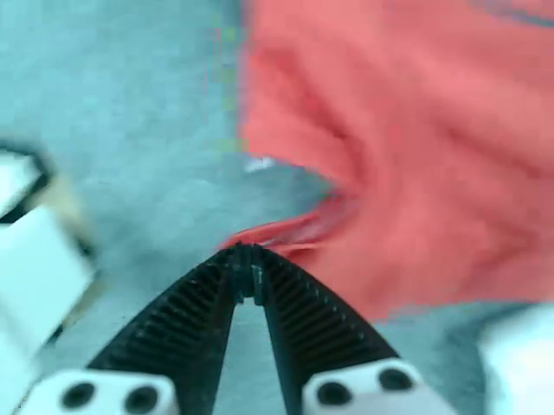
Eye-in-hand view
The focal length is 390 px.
Q: Which is farther out, pixel [239, 295] or pixel [470, 213]?
A: Pixel [470, 213], by depth.
Q: What is the depth value of pixel [202, 284]?
A: It's about 4.4 inches away.
Q: Pixel [145, 169] and pixel [376, 53]: distance?
A: Roughly 4.2 inches in a straight line.
Q: Under 10 inches from the camera, pixel [376, 53]?
A: Yes
Q: i need the depth for pixel [145, 169]
A: Looks like 6.9 inches.
Q: Find the distance between pixel [463, 26] and the camera.
A: Pixel [463, 26] sits about 5.4 inches away.
